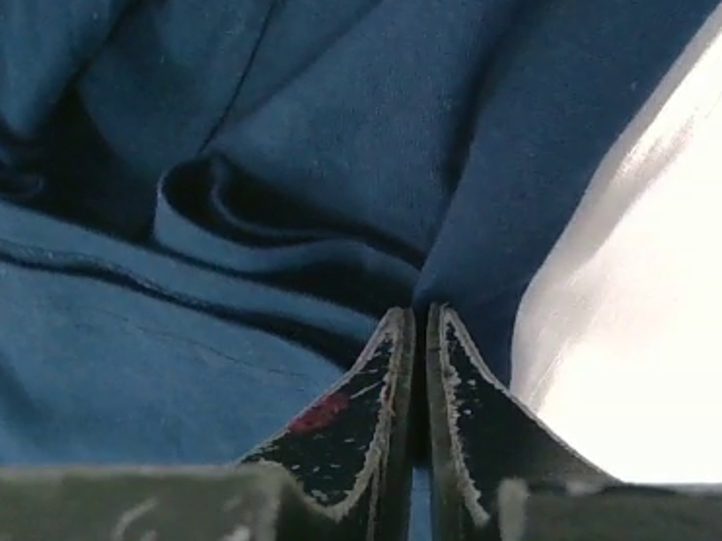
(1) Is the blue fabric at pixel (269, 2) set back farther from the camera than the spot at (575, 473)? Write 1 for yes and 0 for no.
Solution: 1
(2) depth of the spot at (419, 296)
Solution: Around 6 inches.
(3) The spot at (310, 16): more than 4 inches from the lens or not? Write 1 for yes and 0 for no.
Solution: 1
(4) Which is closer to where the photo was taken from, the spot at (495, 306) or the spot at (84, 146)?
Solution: The spot at (495, 306).
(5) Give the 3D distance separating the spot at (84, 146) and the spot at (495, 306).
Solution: Around 5 inches.
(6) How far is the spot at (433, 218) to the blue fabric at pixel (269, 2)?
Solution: Around 2 inches.
